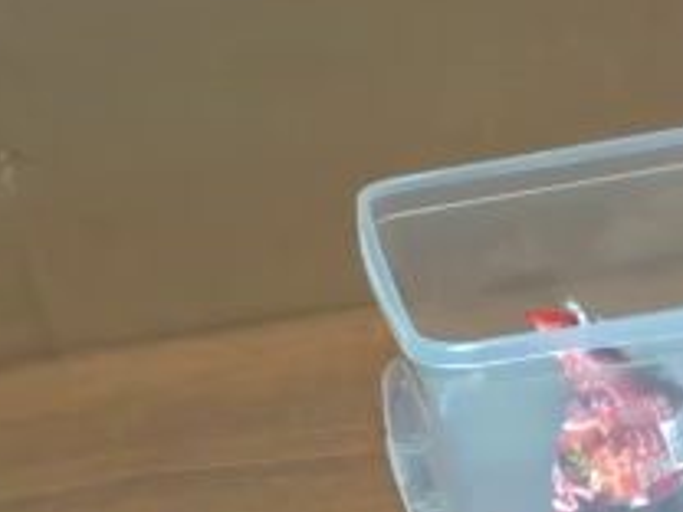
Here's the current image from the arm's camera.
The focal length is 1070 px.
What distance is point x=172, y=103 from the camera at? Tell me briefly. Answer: It's roughly 59 cm from the lens.
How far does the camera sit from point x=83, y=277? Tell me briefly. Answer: It's about 62 cm away.
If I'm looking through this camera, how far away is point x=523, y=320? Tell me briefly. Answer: 53 cm from the camera.
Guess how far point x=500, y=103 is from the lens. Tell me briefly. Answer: Somewhere near 60 cm.
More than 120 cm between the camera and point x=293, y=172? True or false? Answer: False
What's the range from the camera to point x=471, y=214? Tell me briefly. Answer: The camera is 51 cm from point x=471, y=214.
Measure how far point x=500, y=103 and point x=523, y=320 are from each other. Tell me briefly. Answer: approx 13 cm
